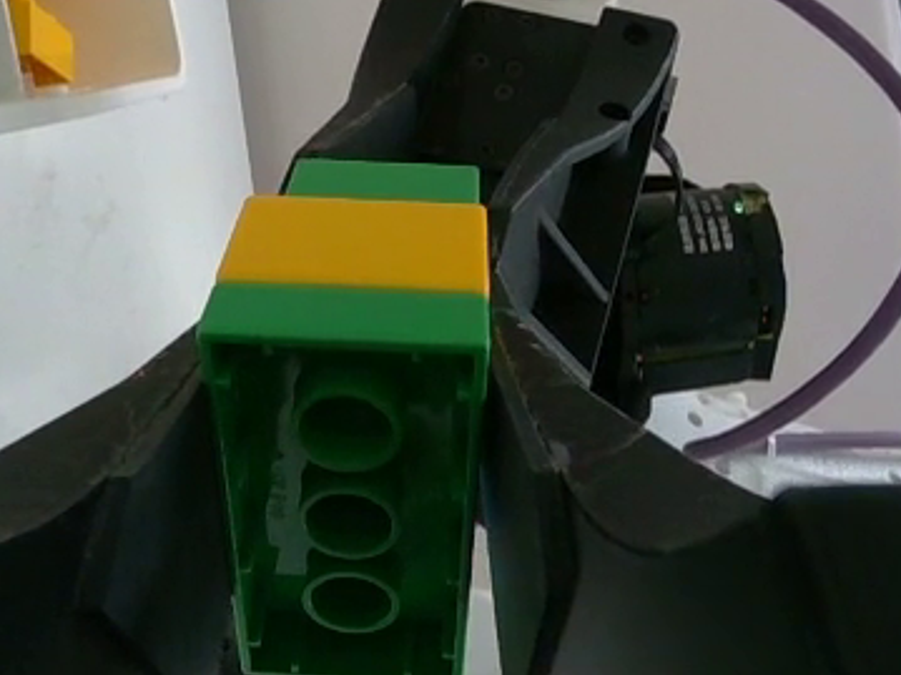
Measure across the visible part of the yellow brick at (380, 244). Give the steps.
Actual size: about 3.2 cm
Edge pixels: (233, 237), (486, 249)
Apparent size = sqrt((486 - 233)^2 + (249 - 237)^2) = 253 px
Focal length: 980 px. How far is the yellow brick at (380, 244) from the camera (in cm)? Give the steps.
Depth = focal length * actual size / apparent size = 980 * 3.2 / 253 = 12.4 cm
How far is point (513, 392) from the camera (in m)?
0.106
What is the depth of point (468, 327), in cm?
11.1
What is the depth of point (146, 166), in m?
0.588
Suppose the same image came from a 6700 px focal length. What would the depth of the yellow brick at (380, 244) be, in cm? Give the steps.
Depth = focal length * actual size / apparent size = 6700 * 3.2 / 253 = 84.7 cm
